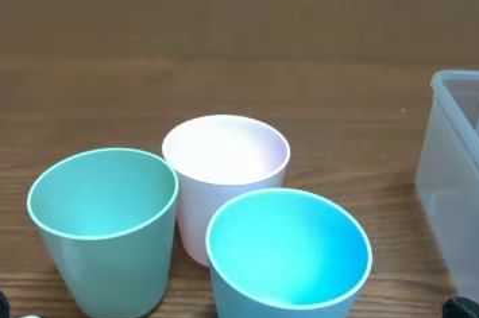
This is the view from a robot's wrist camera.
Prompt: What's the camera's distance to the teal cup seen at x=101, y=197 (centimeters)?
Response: around 27.4 cm

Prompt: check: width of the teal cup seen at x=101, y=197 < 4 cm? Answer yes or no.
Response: no

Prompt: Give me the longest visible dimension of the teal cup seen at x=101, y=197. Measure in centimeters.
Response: around 9.9 cm

